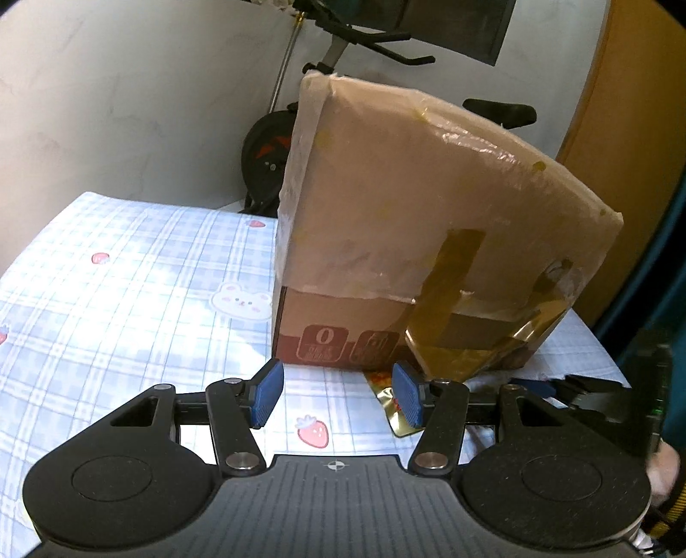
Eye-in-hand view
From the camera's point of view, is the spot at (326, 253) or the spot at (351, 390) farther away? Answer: spot at (351, 390)
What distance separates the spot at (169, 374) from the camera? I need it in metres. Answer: 0.253
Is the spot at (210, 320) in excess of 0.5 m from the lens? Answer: no
